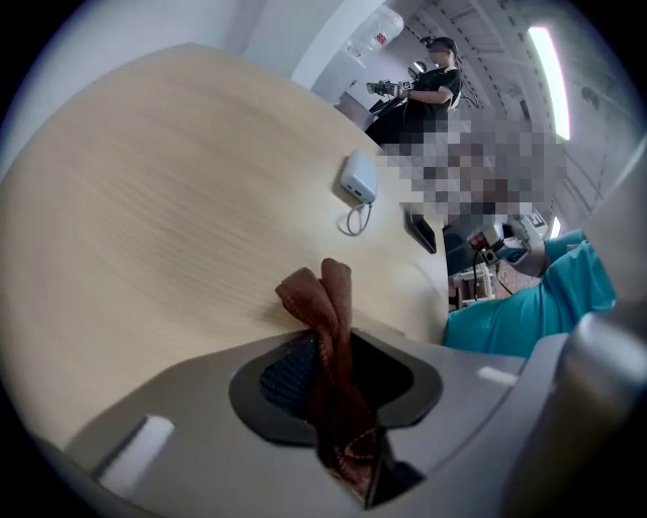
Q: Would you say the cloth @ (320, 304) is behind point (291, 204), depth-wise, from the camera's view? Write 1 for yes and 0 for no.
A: 0
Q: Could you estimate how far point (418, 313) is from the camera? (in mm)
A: 273 mm from the camera.
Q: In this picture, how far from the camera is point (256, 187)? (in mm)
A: It's 147 mm away.
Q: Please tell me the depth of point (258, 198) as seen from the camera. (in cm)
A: 14.6 cm or so.
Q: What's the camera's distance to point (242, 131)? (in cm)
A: Maybe 14.7 cm.
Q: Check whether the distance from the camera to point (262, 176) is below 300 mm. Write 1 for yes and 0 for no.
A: 1
